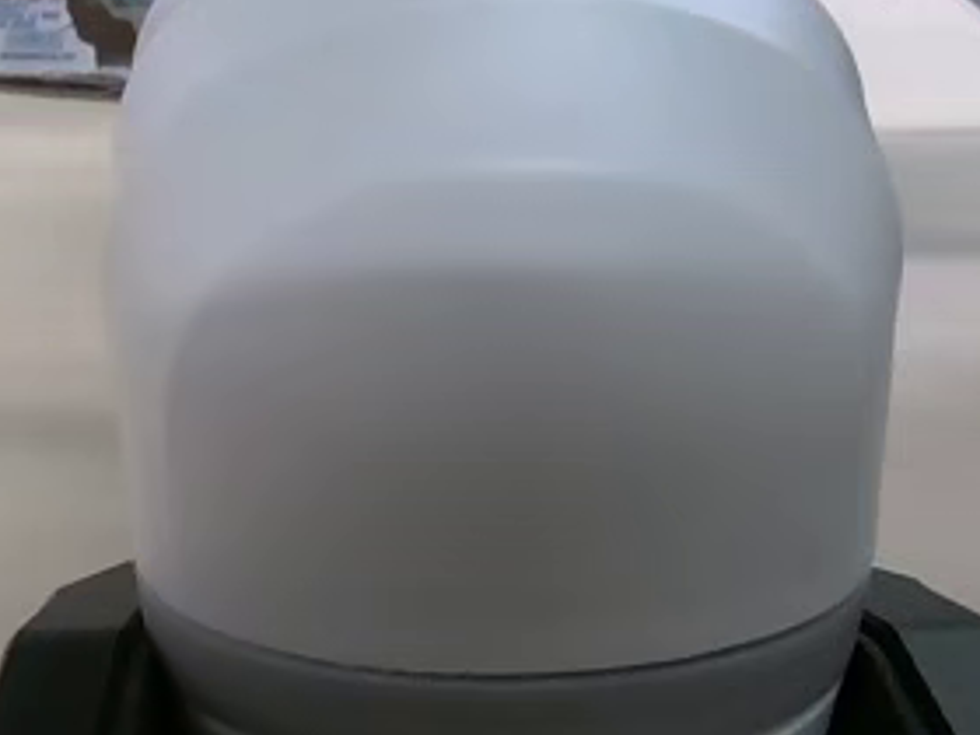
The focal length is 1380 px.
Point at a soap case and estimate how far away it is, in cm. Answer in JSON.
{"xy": [498, 554], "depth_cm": 6.5}
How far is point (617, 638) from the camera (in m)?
0.067
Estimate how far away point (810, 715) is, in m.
0.074
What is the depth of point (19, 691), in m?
0.073
